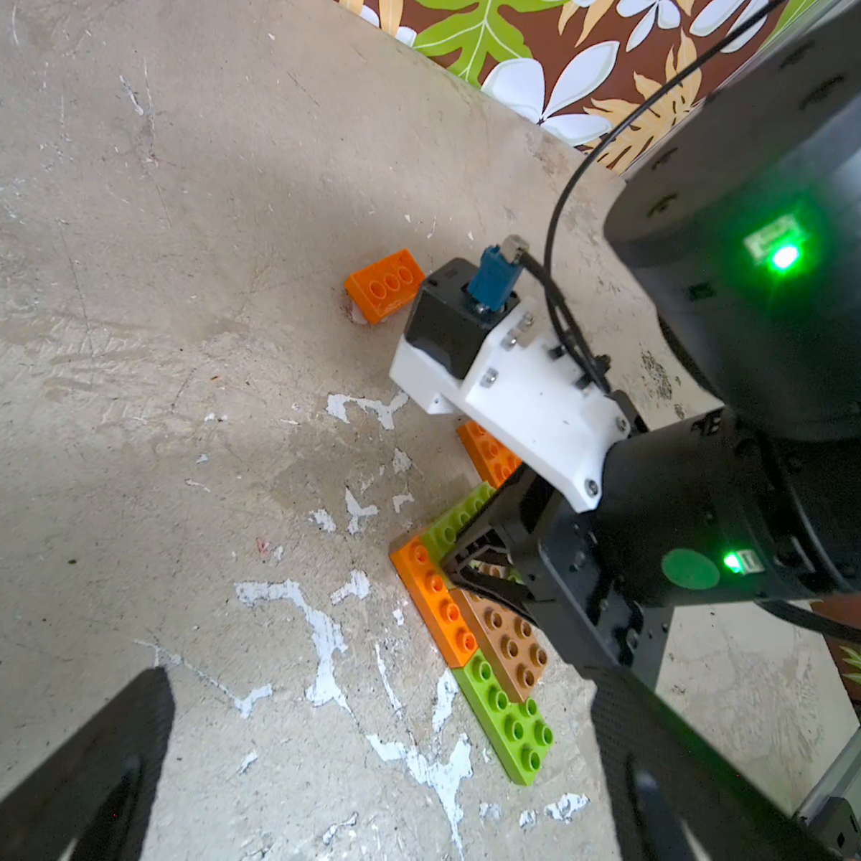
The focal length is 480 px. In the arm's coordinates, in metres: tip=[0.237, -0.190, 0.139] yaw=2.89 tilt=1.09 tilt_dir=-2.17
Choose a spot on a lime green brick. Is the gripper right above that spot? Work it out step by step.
Lime green brick: pixel (518, 730)
Where the gripper would land: (207, 705)
Offset right in the image ≈ 0.159 m
Offset up in the image ≈ -0.010 m
Image right, in the arm's axes = (cos(yaw), sin(yaw)) = (cos(2.89), sin(2.89)) = (-0.969, 0.249)
Image up, in the arm's axes = (-sin(yaw), cos(yaw)) = (-0.249, -0.969)
Move = offset right × image right + offset up × image up = 0.159 × (-0.969, 0.249) + (-0.010) × (-0.249, -0.969) = (-0.152, 0.049) m
Target = tip + move = (0.237, -0.190) + (-0.152, 0.049) = (0.085, -0.141) m
Length of the move = √((-0.152)² + 0.049²) = 0.160 m
Lined up (within 0.02 m)? 0.160 ≥ 0.02, so no
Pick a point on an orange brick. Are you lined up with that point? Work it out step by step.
Orange brick: pixel (384, 285)
Where the gripper would land: (207, 705)
Offset right in the image ≈ 0.066 m
Offset up in the image ≈ 0.228 m
Image right, in the arm's axes = (cos(yaw), sin(yaw)) = (cos(2.89), sin(2.89)) = (-0.969, 0.249)
Image up, in the arm's axes = (-sin(yaw), cos(yaw)) = (-0.249, -0.969)
Move = offset right × image right + offset up × image up = 0.066 × (-0.969, 0.249) + 0.228 × (-0.249, -0.969) = (-0.121, -0.204) m
Target = tip + move = (0.237, -0.190) + (-0.121, -0.204) = (0.116, -0.394) m
Length of the move = √((-0.121)² + (-0.204)²) = 0.237 m
Lined up (within 0.02 m)? 0.237 ≥ 0.02, so no
